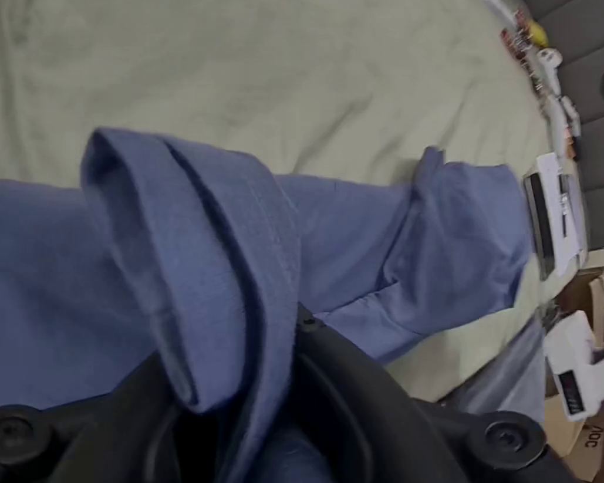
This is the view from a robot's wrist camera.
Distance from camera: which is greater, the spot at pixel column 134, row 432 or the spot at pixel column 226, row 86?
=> I'd go with the spot at pixel column 226, row 86.
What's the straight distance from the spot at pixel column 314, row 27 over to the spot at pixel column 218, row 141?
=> Roughly 13.9 centimetres in a straight line.
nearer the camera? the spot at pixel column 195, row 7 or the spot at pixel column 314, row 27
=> The spot at pixel column 195, row 7 is closer to the camera.
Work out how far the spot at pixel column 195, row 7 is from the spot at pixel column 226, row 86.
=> Estimated: 6.5 centimetres.
